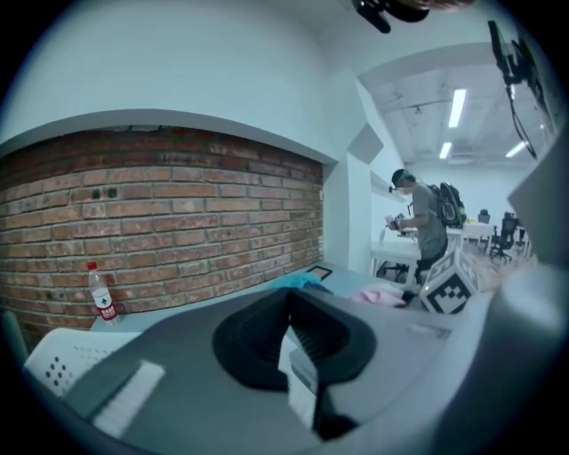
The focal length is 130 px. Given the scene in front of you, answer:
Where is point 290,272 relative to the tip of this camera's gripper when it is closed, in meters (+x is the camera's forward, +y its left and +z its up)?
(0.631, -0.016, -0.230)

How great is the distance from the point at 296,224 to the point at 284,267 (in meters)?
0.248

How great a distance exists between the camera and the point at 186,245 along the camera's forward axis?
16.60 inches

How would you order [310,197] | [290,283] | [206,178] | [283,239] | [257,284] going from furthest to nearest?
[310,197], [283,239], [257,284], [290,283], [206,178]

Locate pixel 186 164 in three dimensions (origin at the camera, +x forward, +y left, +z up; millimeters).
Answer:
(402, 367, 215)

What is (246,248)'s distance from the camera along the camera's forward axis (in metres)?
0.575

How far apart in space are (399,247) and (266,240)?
4.143ft

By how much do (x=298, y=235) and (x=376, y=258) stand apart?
79.7cm

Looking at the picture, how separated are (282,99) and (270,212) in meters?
0.540

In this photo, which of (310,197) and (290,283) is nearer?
(290,283)

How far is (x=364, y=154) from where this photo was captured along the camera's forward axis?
2.676 ft

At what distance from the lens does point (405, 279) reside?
4.931 feet

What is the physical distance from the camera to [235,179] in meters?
0.526

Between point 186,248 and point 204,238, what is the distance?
7.6cm

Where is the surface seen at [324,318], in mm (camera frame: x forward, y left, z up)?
(62, -21, -52)

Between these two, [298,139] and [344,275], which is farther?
[344,275]

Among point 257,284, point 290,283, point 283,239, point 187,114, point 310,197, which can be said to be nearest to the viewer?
point 187,114

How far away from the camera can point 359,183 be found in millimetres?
831

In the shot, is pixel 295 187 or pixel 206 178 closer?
pixel 206 178

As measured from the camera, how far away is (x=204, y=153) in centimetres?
43.8

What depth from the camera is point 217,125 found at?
37.9 centimetres

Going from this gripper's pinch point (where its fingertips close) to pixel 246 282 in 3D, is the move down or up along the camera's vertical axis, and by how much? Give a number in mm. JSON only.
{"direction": "down", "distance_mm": 221}

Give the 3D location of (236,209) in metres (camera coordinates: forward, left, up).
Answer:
(0.541, 0.206, 0.059)

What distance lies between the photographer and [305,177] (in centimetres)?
78.1

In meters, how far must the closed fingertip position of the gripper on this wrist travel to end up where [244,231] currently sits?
0.494

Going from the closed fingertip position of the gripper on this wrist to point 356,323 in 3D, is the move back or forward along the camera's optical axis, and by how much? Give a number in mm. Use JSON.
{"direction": "back", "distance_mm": 61}

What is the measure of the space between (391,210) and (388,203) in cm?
32.9
